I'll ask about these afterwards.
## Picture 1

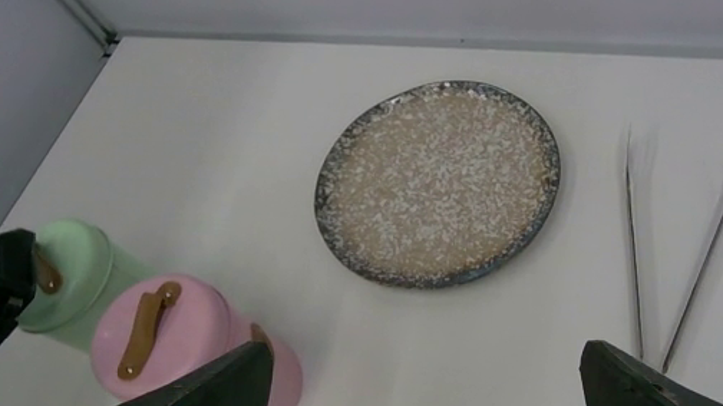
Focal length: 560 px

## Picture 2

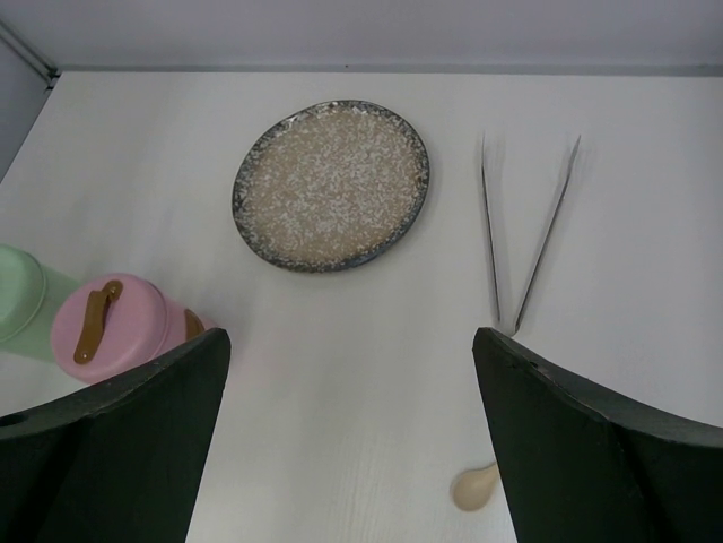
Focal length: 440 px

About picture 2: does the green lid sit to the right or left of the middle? Left
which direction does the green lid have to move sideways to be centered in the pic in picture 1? Right
